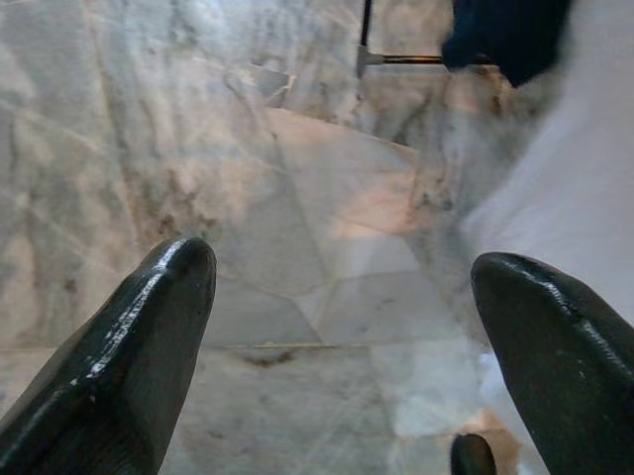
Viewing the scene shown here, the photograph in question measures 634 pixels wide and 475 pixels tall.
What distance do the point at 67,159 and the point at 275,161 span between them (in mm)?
406

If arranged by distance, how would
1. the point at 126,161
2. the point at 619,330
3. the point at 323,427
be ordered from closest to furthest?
the point at 619,330, the point at 323,427, the point at 126,161

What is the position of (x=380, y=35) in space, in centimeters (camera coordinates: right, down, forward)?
(14.7, -48.8, 96.9)

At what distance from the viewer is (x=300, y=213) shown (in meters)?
0.78

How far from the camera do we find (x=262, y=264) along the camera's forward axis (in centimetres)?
73.5

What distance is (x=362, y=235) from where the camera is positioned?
30.63 inches

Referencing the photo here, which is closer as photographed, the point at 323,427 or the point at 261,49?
the point at 323,427

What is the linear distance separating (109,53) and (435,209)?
778 mm

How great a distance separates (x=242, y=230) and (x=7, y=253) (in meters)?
0.41

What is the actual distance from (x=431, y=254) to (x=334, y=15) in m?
0.64

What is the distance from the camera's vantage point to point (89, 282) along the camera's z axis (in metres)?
0.69

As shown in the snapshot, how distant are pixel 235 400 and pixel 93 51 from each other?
79.2cm

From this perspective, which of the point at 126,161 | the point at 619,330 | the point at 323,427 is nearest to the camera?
the point at 619,330

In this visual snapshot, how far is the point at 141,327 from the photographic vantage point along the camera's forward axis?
2.50 inches

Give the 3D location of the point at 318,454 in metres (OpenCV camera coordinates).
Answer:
(-0.003, 0.348, 0.632)

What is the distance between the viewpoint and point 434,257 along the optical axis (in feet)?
2.54

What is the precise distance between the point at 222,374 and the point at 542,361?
2.143 ft

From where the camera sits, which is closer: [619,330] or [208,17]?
[619,330]

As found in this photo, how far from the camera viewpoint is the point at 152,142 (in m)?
0.80

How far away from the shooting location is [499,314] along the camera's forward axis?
91 mm

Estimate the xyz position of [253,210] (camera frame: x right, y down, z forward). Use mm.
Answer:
(-129, -49, 773)

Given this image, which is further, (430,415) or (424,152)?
(424,152)

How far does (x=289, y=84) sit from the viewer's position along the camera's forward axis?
34.89 inches
